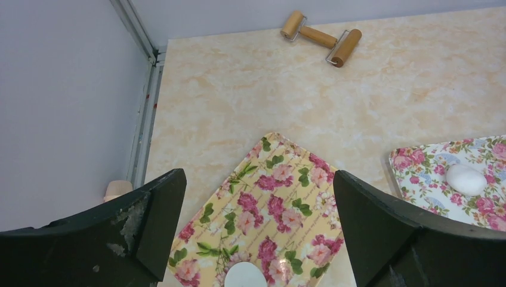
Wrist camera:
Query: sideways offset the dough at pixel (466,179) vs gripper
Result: right: 33.5 centimetres
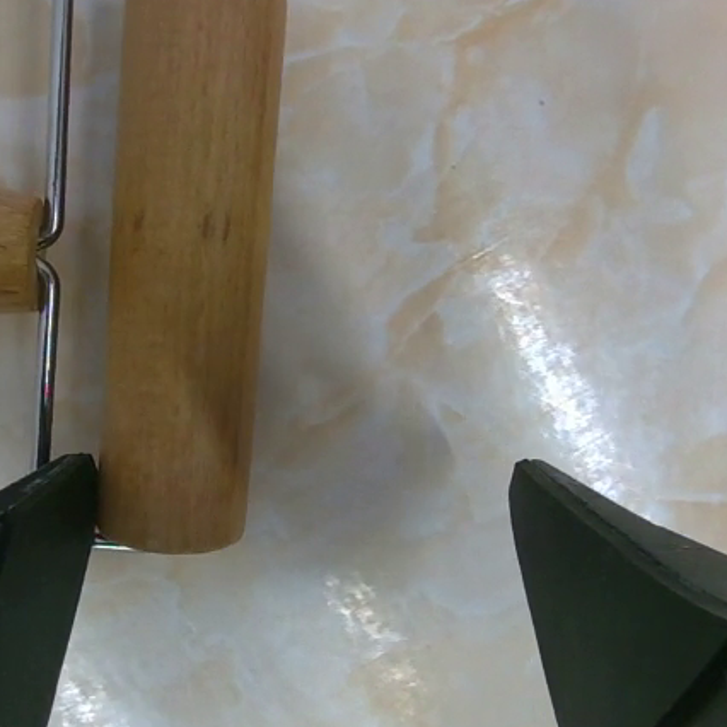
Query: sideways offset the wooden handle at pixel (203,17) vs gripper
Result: left: 1.7 centimetres
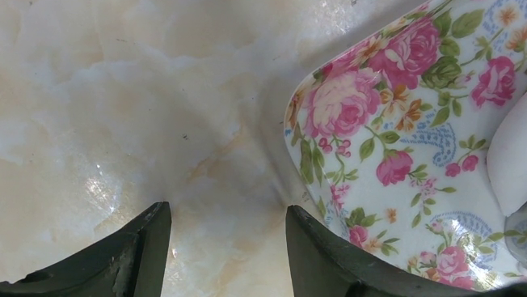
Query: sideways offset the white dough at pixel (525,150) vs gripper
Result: right: 11.4 centimetres
